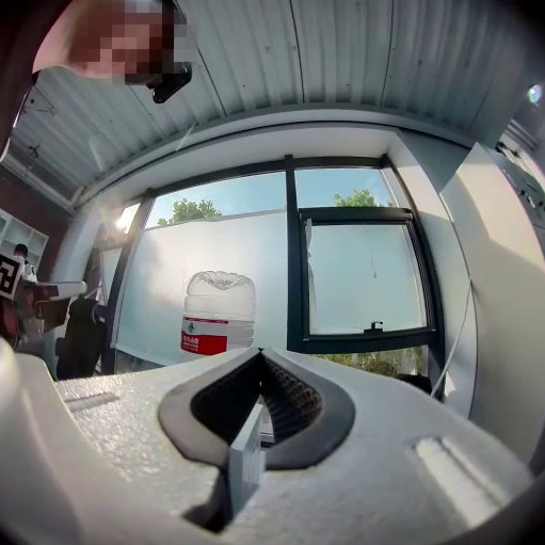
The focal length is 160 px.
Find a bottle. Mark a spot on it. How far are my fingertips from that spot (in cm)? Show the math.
Where the fingertips would meet: at (254, 346), depth: about 10.7 cm
Bottle: at (219, 313), depth: about 43.2 cm
Forward = object depth - fingertip depth = 43.2 - 10.7 = 32.5 cm
Right of the fingertips: about -11.9 cm
Down from the fingertips: about 6.5 cm
Total distance = sqrt(forward^2 + right^2 + down^2) = sqrt(32.5^2 + (-11.9)^2 + 6.5^2) = 35.2 cm
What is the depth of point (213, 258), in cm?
118.0
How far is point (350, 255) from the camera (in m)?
0.939
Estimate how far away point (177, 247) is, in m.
1.307
